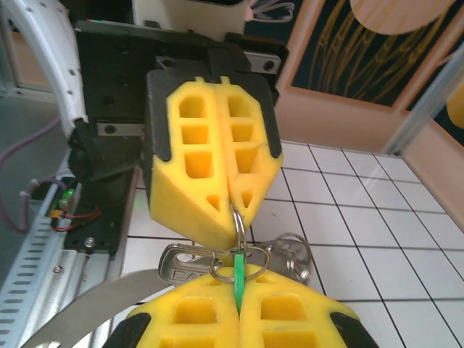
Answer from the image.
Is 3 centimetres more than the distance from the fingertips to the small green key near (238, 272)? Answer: Yes
